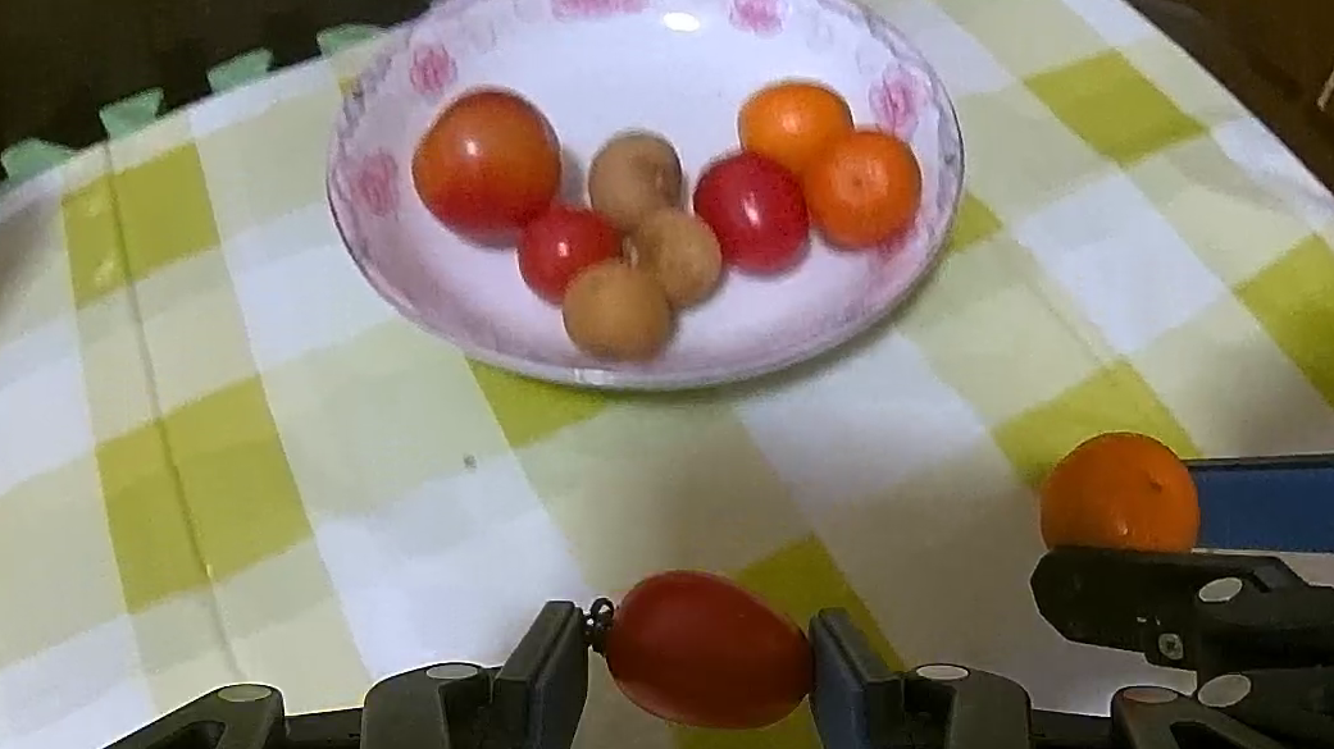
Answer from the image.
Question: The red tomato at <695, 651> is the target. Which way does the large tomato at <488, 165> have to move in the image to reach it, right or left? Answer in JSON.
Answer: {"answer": "right"}

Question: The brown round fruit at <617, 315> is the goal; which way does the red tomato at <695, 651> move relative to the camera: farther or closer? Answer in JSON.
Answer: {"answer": "farther"}

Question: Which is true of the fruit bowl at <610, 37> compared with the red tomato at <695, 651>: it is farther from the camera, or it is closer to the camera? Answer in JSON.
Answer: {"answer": "farther"}

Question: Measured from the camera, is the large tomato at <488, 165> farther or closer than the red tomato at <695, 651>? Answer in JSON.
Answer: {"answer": "farther"}

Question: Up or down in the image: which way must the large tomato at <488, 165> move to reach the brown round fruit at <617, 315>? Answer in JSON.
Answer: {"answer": "down"}

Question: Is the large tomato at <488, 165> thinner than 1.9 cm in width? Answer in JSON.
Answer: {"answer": false}

